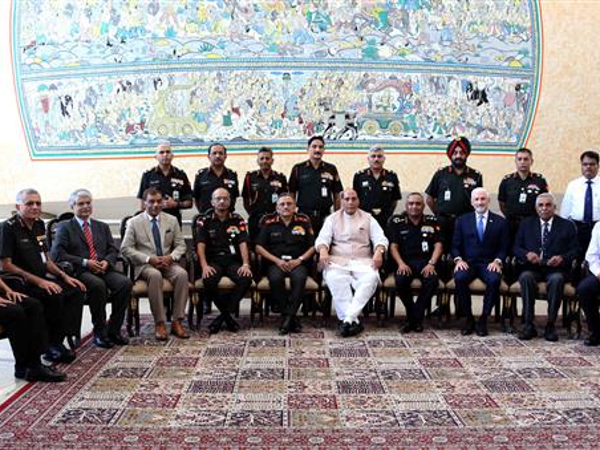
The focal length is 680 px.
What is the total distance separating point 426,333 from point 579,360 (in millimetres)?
1269

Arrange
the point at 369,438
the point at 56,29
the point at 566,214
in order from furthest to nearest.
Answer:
the point at 56,29
the point at 566,214
the point at 369,438

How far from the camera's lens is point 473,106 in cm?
837

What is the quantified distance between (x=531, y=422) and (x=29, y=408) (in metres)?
2.65

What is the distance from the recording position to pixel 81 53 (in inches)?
315

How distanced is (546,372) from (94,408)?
2.82 metres

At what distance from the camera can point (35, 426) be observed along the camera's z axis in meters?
3.37

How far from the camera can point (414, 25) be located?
319 inches

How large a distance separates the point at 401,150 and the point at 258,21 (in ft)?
7.52

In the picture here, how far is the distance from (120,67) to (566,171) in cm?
572

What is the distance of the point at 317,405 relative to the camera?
3.72m

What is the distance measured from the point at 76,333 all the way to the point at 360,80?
4.69 m

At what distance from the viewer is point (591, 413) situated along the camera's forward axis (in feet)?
11.9

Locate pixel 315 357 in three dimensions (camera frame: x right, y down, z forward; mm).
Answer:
(107, 937, 4802)

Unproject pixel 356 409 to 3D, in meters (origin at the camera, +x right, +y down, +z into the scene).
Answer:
(0.30, 0.99, 3.65)

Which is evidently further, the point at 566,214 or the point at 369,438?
the point at 566,214

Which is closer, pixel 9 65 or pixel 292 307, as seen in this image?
pixel 292 307

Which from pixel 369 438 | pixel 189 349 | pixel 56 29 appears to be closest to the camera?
pixel 369 438

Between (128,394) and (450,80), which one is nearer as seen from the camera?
(128,394)

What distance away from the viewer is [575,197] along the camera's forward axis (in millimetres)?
6303

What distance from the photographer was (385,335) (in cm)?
559

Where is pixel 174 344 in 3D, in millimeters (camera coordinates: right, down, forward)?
(-961, 915, 5202)

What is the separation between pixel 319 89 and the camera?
807 centimetres
